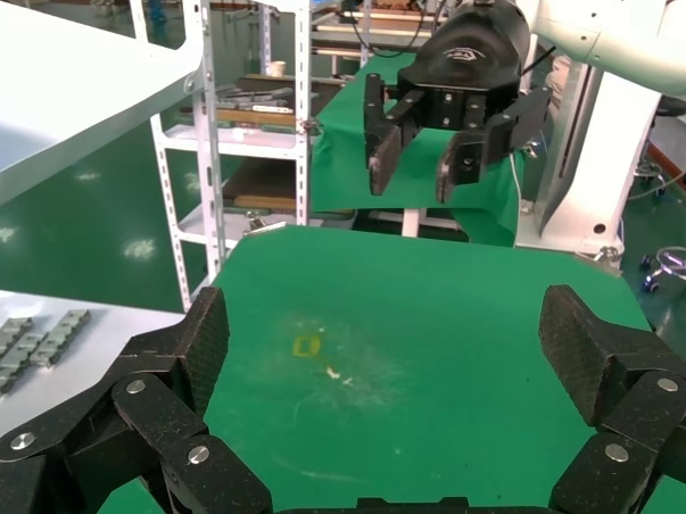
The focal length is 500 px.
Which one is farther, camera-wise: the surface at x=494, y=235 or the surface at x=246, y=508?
The surface at x=494, y=235

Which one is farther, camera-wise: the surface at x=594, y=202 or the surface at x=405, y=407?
The surface at x=594, y=202

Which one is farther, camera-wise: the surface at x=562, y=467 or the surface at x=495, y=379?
The surface at x=495, y=379

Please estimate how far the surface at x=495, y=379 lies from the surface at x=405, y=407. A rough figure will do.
12 cm

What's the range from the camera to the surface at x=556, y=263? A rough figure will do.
77 cm

